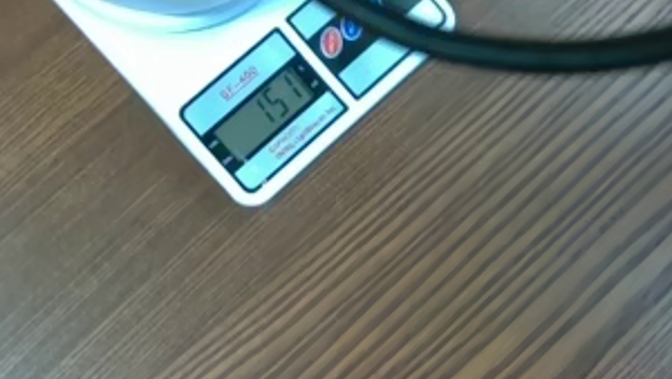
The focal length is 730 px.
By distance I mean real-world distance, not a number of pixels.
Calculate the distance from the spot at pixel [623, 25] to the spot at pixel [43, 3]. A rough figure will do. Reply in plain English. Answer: The actual distance between the spot at pixel [623, 25] and the spot at pixel [43, 3] is close to 12 inches.
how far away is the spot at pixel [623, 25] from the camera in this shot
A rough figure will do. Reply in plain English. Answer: Relative to the camera, the spot at pixel [623, 25] sits at a depth of 16 inches.
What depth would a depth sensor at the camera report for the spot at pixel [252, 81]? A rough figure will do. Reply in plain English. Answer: From the viewpoint of this photo, the spot at pixel [252, 81] is 14 inches away.
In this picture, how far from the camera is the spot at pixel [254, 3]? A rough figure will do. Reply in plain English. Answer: Along the camera's viewing axis, the spot at pixel [254, 3] is 14 inches out.
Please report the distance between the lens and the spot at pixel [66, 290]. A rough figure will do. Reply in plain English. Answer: In this image, the depth of the spot at pixel [66, 290] is roughly 14 inches.
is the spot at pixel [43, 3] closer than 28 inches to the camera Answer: yes
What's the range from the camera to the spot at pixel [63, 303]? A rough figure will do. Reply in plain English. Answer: Measured from the camera, the spot at pixel [63, 303] is 14 inches away.
